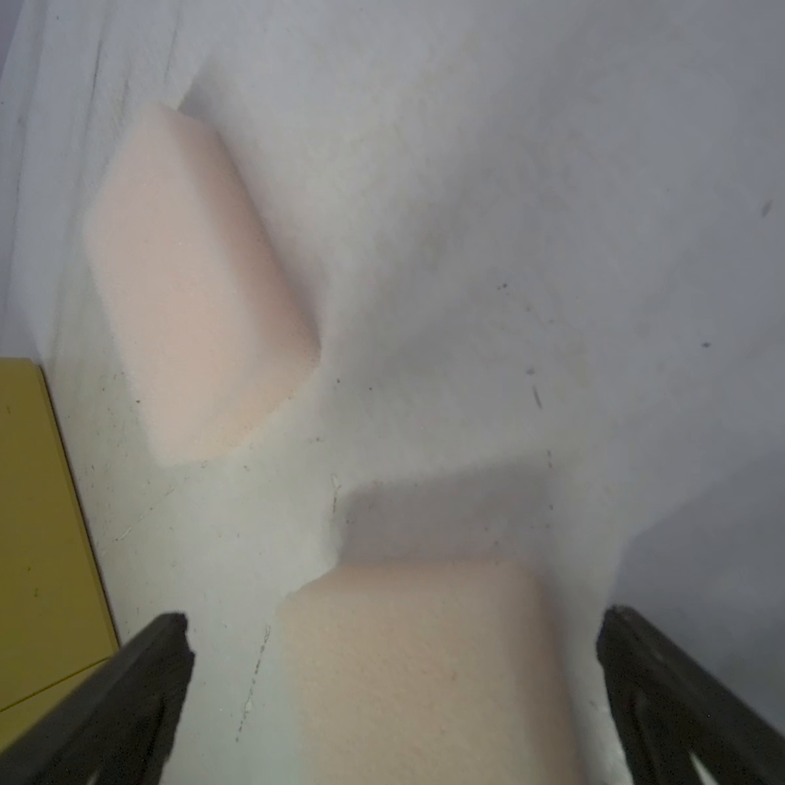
Is the gripper pointing at the pale pink sponge at [208, 320] tightly enough, meaning within 5.1 cm?
=> No.
Would the hand remain short of the pale pink sponge at [208, 320] following a 4 cm forward move along its axis?
=> Yes.
